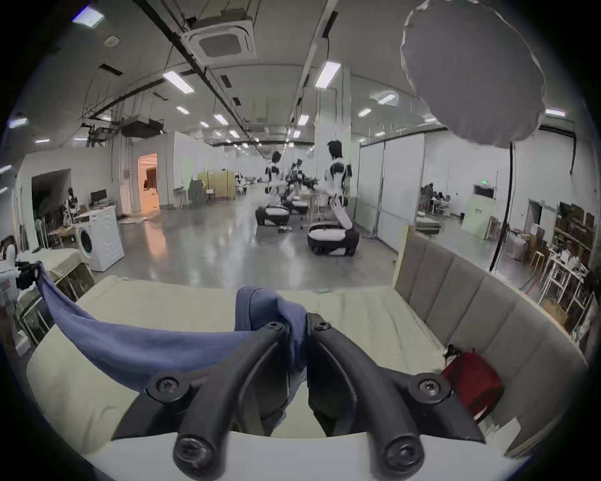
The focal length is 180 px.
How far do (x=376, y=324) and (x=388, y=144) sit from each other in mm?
2896

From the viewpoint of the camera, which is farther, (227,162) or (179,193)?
(227,162)

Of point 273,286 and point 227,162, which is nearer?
point 273,286

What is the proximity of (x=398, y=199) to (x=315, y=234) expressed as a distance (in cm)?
138.6

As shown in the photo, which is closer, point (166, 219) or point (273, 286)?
point (273, 286)

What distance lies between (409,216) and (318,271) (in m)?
1.482

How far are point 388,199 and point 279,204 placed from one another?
237.6cm

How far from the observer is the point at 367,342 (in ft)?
1.898

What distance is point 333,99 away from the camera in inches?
177.00

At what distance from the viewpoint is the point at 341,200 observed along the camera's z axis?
7.588ft

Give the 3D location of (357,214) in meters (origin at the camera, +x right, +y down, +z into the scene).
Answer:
(1.284, -0.608, 3.886)

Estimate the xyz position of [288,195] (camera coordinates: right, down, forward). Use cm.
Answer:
(-33.8, -127.0, 485.1)

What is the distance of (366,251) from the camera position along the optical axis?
2.596 meters

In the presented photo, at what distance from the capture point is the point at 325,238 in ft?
7.525

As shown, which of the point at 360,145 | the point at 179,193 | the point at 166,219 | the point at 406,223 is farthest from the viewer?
the point at 179,193

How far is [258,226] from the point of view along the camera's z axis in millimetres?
3761

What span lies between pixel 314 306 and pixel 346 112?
6055 millimetres

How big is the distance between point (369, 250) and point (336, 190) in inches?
43.83

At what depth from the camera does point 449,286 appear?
0.521 metres

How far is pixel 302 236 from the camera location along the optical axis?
3.172 m

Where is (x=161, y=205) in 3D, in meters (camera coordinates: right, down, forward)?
(-5.385, -1.367, 5.466)

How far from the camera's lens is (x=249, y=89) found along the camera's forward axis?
5281 millimetres

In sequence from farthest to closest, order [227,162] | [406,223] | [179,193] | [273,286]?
[227,162] > [179,193] > [406,223] > [273,286]
